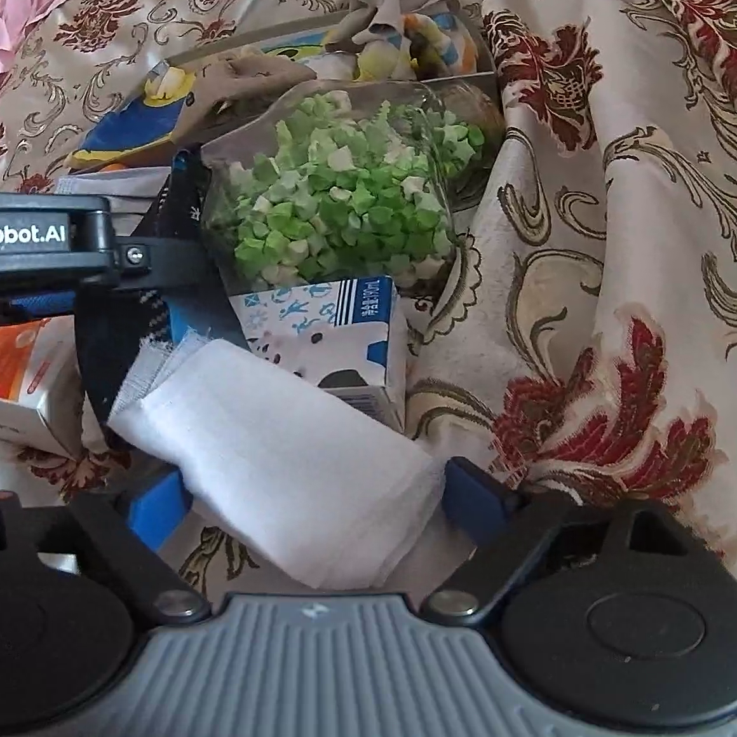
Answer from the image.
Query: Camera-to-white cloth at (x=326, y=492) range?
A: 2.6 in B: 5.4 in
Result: B
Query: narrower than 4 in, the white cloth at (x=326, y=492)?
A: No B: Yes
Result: B
